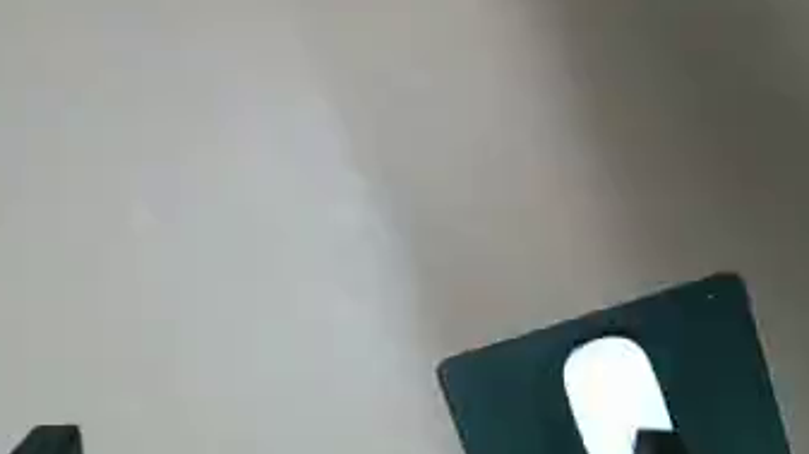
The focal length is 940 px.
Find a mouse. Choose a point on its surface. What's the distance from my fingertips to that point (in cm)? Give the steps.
Where the fingertips would meet: at (365, 443), depth ≈ 15.6 cm
Mouse: at (615, 397), depth ≈ 61.3 cm
Forward = object depth − fingertip depth = 61.3 − 15.6 = 45.7 cm
Right of the fingertips ≈ 14.1 cm
Down from the fingertips ≈ 11.9 cm
Total distance = √(forward² + right² + down²) = √(45.7² + 14.1² + 11.9²) = 49.3 cm
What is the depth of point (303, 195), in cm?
59.5
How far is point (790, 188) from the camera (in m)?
0.591
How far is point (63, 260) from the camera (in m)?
0.605
